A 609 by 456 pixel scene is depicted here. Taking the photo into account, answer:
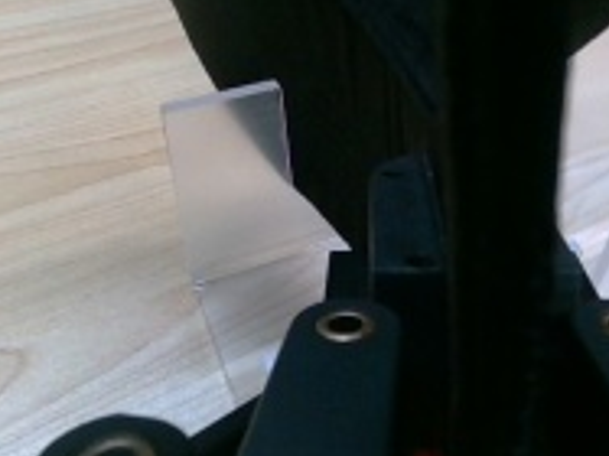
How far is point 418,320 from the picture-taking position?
83mm

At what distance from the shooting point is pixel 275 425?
62 mm

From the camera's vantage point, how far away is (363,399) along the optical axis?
6.5 cm

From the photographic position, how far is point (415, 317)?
0.083 meters

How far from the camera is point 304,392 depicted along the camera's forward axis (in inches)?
2.59

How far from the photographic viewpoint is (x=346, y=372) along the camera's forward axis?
0.068 metres

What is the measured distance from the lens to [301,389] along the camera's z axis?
0.066 m
